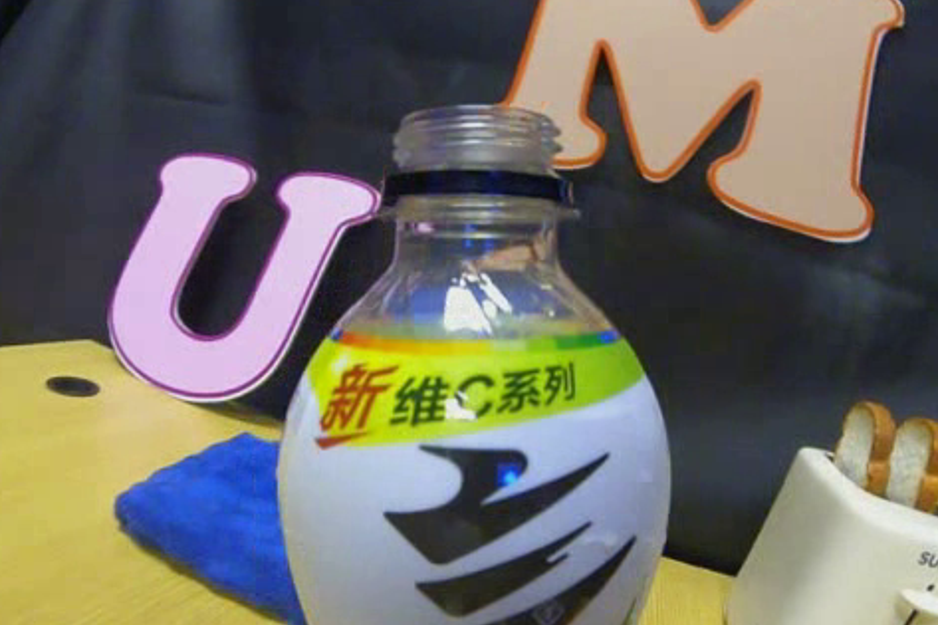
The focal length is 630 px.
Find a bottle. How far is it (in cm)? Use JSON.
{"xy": [472, 463], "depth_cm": 8.3}
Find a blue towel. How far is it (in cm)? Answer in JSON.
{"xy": [201, 516], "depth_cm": 37.0}
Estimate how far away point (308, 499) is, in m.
0.091
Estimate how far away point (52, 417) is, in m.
0.501
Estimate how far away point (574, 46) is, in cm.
50.8
